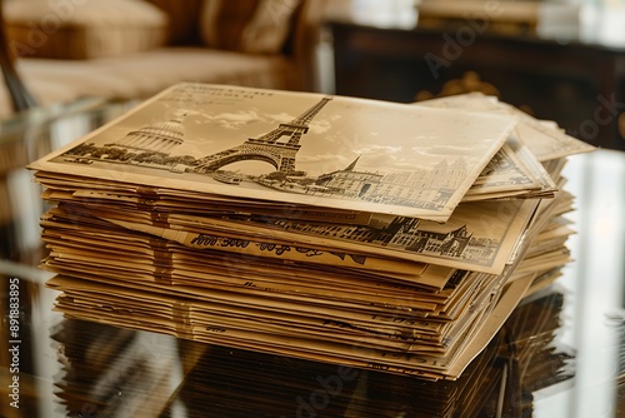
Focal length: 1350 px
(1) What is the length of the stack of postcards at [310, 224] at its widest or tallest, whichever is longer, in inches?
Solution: 6.0 in
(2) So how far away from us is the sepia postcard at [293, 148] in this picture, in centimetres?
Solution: 40.6 cm
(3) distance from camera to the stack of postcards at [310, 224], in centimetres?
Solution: 38.1 cm
